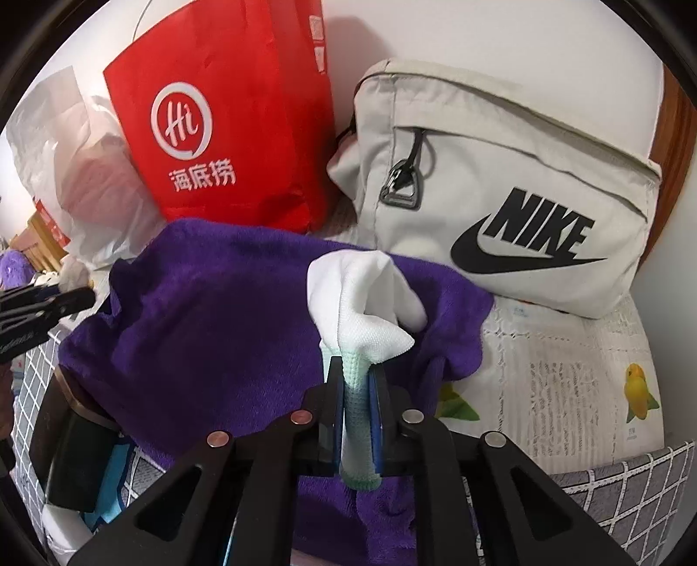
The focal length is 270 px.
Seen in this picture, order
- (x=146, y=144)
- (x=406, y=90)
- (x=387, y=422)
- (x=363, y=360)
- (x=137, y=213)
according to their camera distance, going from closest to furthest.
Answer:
(x=387, y=422)
(x=363, y=360)
(x=406, y=90)
(x=146, y=144)
(x=137, y=213)

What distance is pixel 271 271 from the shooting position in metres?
0.244

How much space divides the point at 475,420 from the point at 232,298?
0.739 feet

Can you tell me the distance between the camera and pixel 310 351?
7.62 inches

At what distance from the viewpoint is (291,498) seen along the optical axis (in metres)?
0.046

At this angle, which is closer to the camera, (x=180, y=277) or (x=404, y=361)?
(x=404, y=361)

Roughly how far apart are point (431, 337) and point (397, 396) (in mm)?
81

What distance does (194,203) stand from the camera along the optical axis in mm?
254

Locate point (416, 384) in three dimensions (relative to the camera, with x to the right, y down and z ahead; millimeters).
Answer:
(39, 56, 160)

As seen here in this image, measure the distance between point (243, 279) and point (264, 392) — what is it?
0.116 m

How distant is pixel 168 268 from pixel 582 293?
0.433 m

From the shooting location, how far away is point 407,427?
0.070 m

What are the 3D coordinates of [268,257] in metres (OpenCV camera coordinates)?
(-0.082, -0.037, 0.245)

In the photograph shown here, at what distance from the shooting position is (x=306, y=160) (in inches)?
8.54

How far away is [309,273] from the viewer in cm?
17.4

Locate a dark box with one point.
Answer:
(74, 453)

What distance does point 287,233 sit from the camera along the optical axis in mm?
234

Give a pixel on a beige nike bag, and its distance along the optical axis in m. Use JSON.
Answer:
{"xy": [514, 192], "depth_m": 0.155}

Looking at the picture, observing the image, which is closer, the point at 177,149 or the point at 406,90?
the point at 406,90

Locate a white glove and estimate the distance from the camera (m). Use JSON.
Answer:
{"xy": [362, 301], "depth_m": 0.117}
